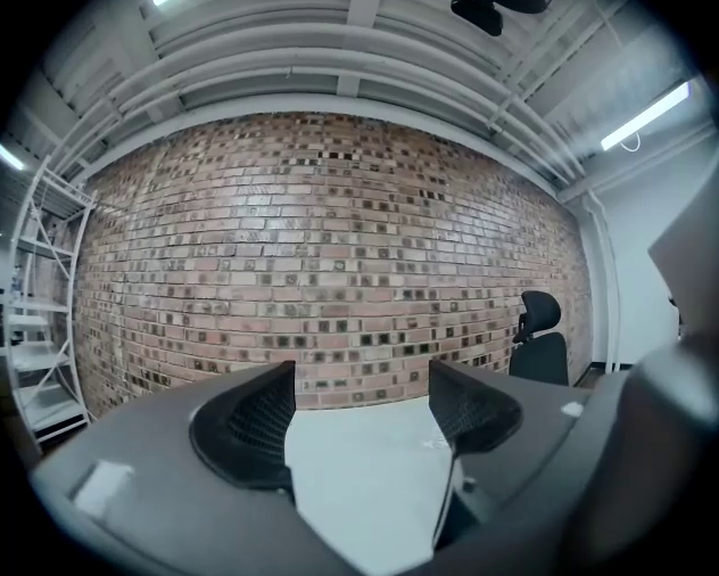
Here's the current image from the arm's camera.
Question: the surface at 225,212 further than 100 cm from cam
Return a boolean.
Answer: false

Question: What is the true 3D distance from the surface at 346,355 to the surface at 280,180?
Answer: 81.3 cm or so.

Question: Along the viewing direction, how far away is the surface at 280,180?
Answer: About 66.2 cm.

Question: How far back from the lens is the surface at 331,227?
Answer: 68.1 cm, roughly.

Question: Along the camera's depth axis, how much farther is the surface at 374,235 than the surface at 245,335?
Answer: 13.7 cm farther.

